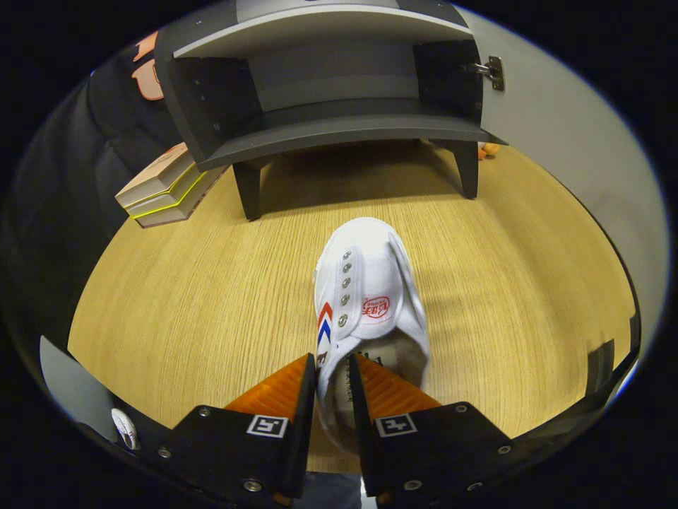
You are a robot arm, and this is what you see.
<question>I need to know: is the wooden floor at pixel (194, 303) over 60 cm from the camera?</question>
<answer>Nope</answer>
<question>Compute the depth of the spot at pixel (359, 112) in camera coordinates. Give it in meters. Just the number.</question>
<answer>0.267</answer>
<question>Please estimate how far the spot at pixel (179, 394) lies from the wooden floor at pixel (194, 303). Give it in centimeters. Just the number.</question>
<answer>12.7</answer>
